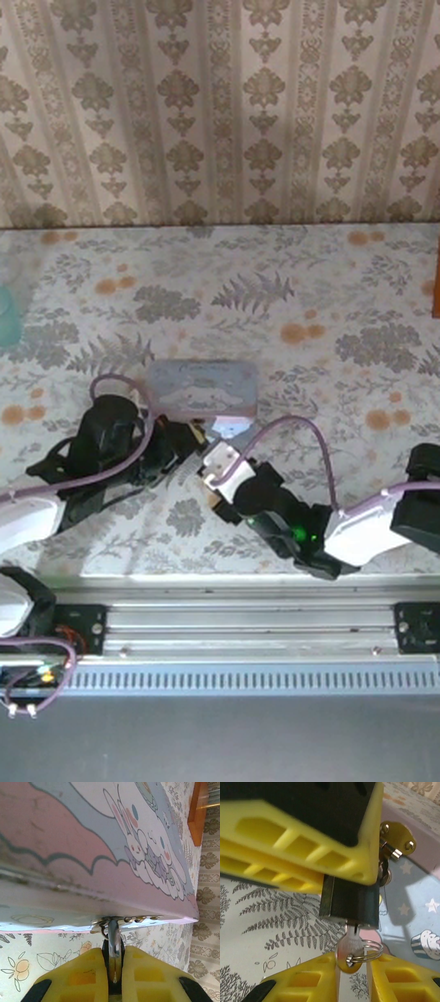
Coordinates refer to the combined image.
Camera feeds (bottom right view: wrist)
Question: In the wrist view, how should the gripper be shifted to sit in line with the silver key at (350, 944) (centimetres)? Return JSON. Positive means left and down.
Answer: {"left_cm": 0.2, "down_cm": -1.9}

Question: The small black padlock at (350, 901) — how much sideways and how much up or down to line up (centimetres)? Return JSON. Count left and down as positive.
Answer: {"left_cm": 0.2, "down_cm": -3.8}

